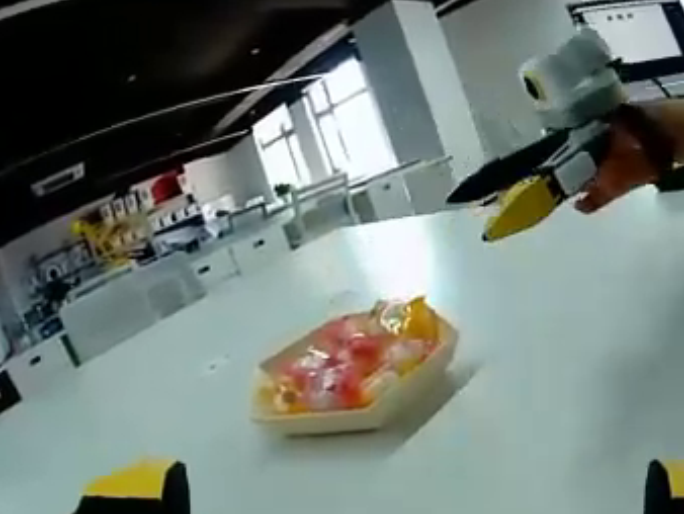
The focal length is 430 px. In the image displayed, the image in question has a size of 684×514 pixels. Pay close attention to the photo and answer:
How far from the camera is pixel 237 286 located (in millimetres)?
1132

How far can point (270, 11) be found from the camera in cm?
361.1

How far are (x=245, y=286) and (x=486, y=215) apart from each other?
0.621m

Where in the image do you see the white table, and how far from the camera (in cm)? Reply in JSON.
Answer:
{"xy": [545, 432], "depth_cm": 23.5}

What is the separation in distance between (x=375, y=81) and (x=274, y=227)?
2492mm

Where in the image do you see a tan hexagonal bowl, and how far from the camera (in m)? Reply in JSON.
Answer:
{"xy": [365, 417], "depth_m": 0.300}

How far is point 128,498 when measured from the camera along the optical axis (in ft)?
0.267

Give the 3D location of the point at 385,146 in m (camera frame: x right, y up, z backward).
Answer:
(0.508, 1.343, -5.071)

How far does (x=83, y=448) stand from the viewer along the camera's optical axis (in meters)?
0.464

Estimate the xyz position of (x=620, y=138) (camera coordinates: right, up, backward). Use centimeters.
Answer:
(21.8, 9.7, -27.8)

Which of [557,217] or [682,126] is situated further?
[557,217]

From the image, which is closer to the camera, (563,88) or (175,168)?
(563,88)

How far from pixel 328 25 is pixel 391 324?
4801 millimetres

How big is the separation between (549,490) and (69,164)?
6855mm

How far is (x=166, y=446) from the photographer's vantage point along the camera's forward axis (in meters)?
0.408

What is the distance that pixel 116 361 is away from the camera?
2.828 ft

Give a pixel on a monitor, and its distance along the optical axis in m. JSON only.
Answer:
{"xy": [640, 37], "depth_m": 0.711}

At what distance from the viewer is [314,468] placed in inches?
11.70

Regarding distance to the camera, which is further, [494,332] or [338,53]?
[338,53]

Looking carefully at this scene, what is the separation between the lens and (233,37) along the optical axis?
152.93 inches
